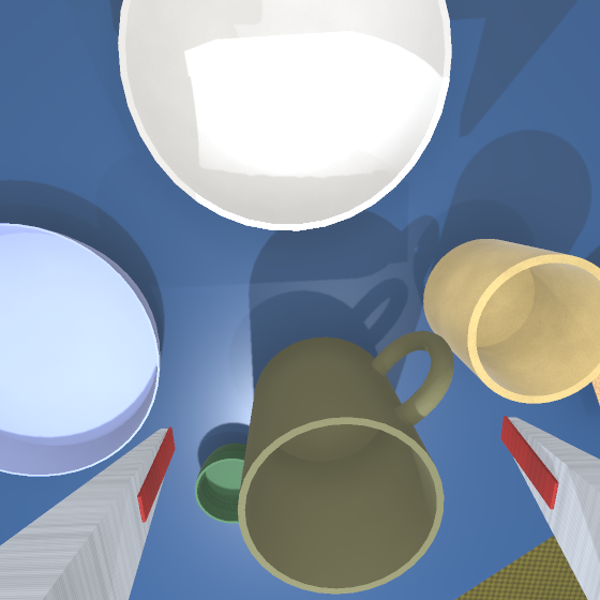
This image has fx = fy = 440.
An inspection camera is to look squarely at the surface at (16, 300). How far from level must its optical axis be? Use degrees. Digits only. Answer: 90
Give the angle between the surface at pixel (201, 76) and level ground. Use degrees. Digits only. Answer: 31
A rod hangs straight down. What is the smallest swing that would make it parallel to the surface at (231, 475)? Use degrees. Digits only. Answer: 90
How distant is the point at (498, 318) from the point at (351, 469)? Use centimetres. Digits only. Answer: 12.6
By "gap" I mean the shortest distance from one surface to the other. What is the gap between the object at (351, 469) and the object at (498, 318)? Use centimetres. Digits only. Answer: 0.5
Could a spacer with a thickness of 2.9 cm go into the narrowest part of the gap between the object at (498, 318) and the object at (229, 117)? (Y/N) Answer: Y
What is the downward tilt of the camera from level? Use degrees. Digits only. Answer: 76
